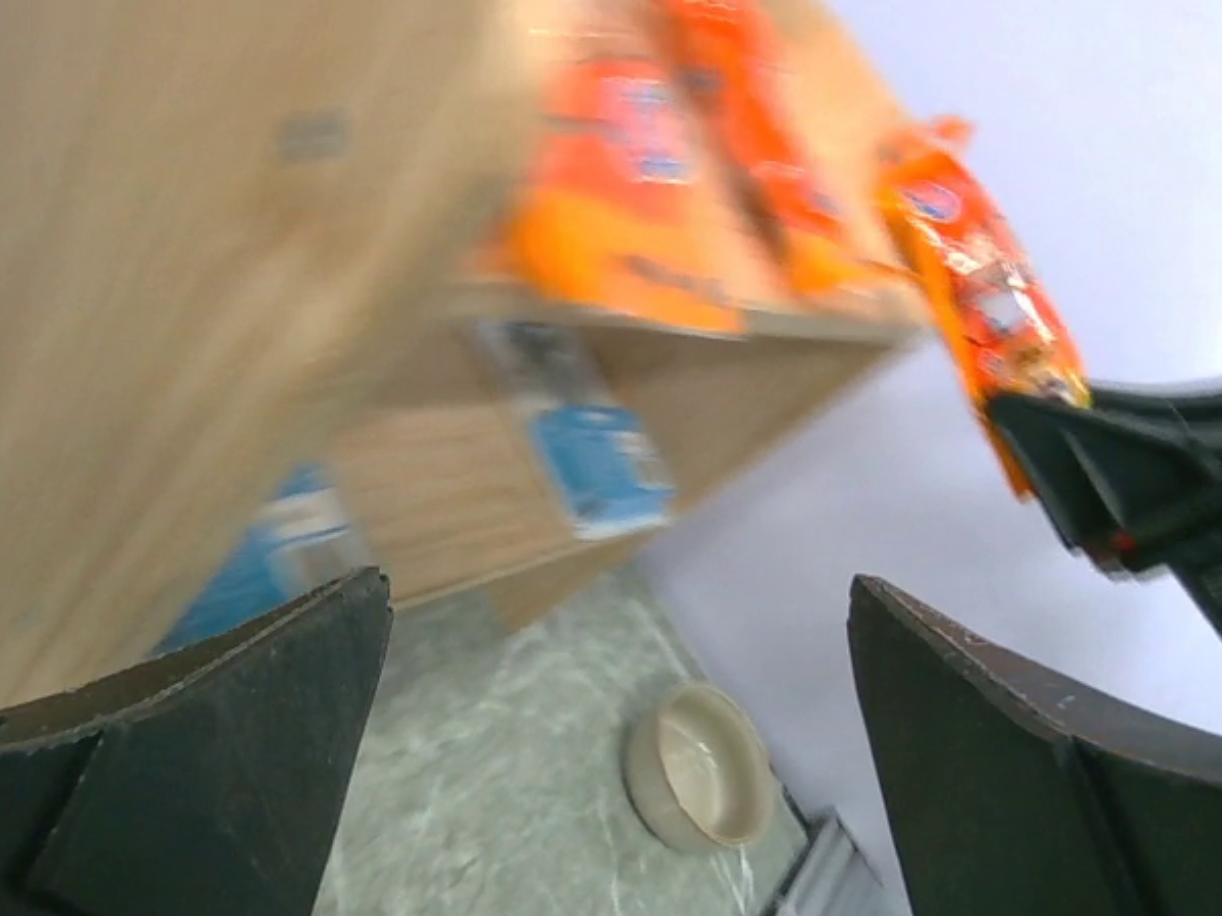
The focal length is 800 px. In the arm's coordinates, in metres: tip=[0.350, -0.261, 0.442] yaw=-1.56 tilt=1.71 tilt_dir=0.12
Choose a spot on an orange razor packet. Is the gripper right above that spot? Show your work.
Orange razor packet: at (1002, 327)
Spot straight below the gripper: below the picture
Offset right in the picture ≈ 0.162 m
Offset up in the picture ≈ 0.214 m
Picture right, in the arm's axes = (cos(yaw), sin(yaw)) = (cos(-1.56), sin(-1.56)) = (0.011, -1.000)
Picture up, in the arm's axes = (-sin(yaw), cos(yaw)) = (1.000, 0.011)
Move = offset right × picture right + offset up × picture up = 0.162 × (0.011, -1.000) + 0.214 × (1.000, 0.011) = (0.216, -0.160) m
Goal = tip + move = (0.350, -0.261) + (0.216, -0.160) = (0.566, -0.421) m
Distance to move = √(0.216² + (-0.160)²) = 0.269 m
Lined up (within 0.02 m)? 0.269 ≥ 0.02, so no
